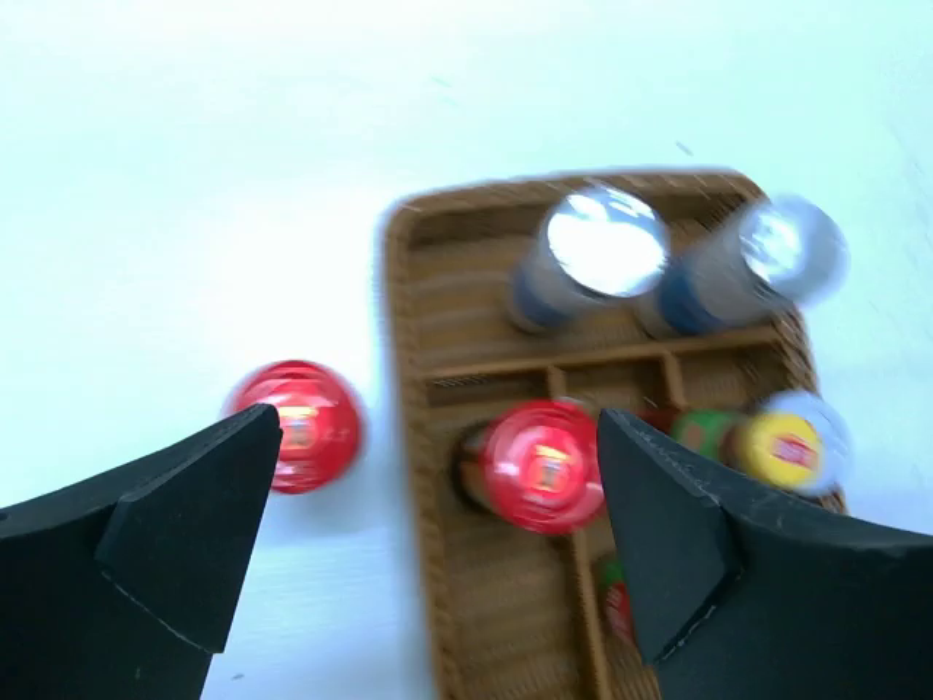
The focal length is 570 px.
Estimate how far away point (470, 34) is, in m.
0.48
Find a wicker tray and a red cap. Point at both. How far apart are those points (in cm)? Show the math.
Wicker tray: pixel (516, 630), depth ≈ 40.1 cm
Red cap: pixel (540, 451), depth ≈ 27.7 cm
Gap across the image ≈ 14.7 cm
Depth gap = 40.1 - 27.7 = 12.4 cm
Straight-line distance = √(gap across the image² + depth gap²) = √(14.7² + 12.4²) = 19.2 cm
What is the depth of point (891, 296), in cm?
49.5
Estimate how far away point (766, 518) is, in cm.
7.5
